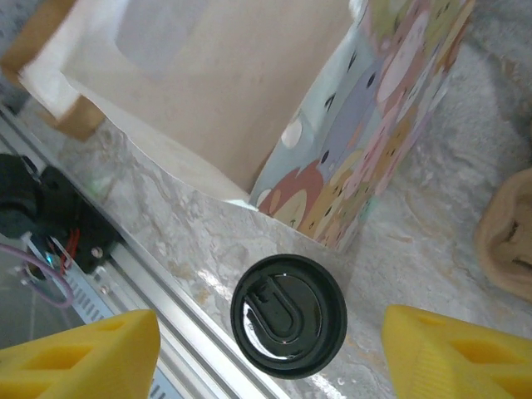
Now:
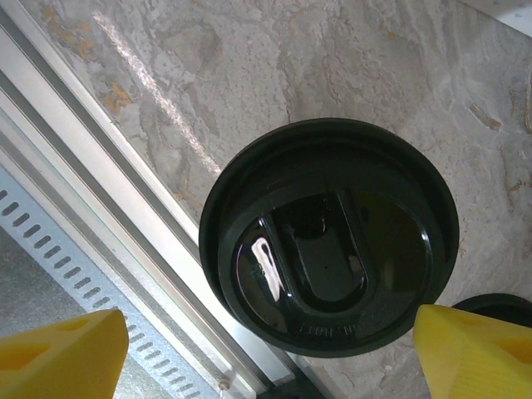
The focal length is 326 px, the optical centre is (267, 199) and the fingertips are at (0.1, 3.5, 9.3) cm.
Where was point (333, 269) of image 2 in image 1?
[279, 313]
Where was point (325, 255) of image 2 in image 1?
[274, 307]
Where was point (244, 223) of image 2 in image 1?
[239, 300]
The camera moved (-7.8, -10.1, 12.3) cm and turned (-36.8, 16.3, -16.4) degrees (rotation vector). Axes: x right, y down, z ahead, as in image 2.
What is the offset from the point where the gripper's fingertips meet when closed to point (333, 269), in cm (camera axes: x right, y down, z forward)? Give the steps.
Same point in image 1: (279, 313)
Lens distortion: small
Corrected for the turn = (279, 313) rotated by (36.8, -16.3, 16.4) degrees = (180, 82)
Shift in y = 82 − 269 = -187 px
Pixels from centre = 82 − 199 = -117 px
Depth = (focal length × move down − pixels from centre × move ahead) / shift = (326 × (-10.1) − (-117) × 12.3) / (-187) = (-3292.6 − (-1439.1)) / (-187) = -1853.5 / (-187) = 9.9 cm
Right of the camera = (x − centre x) × depth / focal length = (333 − 267) × 9.9 / 326 = 2.0 cm
Down from the camera = (y − centre y) × depth / focal length = (269 − 199) × 9.9 / 326 = 2.1 cm
Offset = (right, down, depth) − fingertips = (2.0, 2.1, 9.9) − (0.1, 3.5, 9.3) = (1.9, -1.4, 0.6) cm
Between the fingers? maybe
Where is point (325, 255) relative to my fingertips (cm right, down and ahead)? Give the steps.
Same point in image 1: (274, 307)
Lens distortion: small
Corrected for the turn = (274, 307) rotated by (36.8, -16.3, 16.4) degrees = (176, 74)
Shift in y = 74 − 255 = -181 px
Pixels from centre = 74 − 199 = -125 px
Depth = (focal length × move down − pixels from centre × move ahead) / shift = (326 × (-10.1) − (-125) × 12.3) / (-181) = (-3292.6 − (-1537.5)) / (-181) = -1755.1 / (-181) = 9.7 cm
Right of the camera = (x − centre x) × depth / focal length = (325 − 267) × 9.7 / 326 = 1.7 cm
Down from the camera = (y − centre y) × depth / focal length = (255 − 199) × 9.7 / 326 = 1.7 cm
Offset = (right, down, depth) − fingertips = (1.7, 1.7, 9.7) − (0.1, 3.5, 9.3) = (1.6, -1.8, 0.4) cm
Between the fingers? maybe
